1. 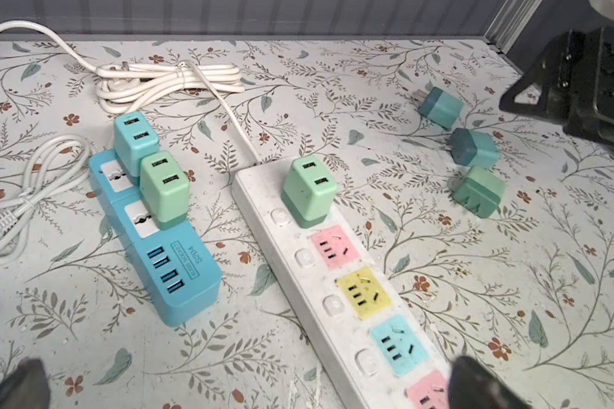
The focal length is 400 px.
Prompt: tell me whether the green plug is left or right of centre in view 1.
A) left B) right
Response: A) left

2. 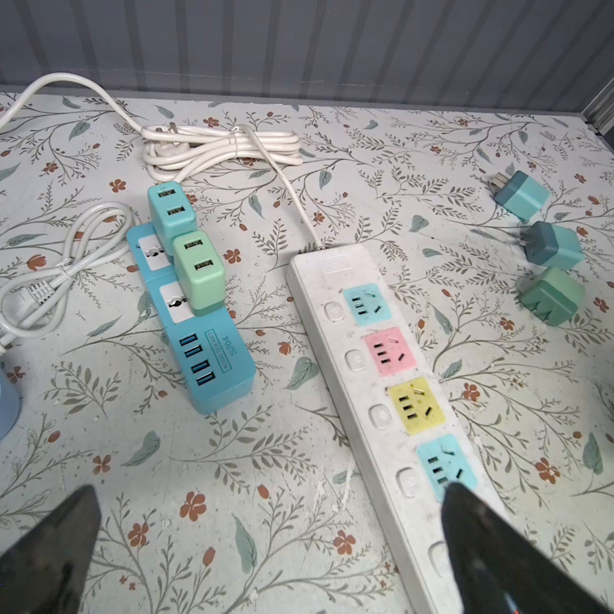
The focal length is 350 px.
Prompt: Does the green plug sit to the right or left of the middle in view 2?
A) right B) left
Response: B) left

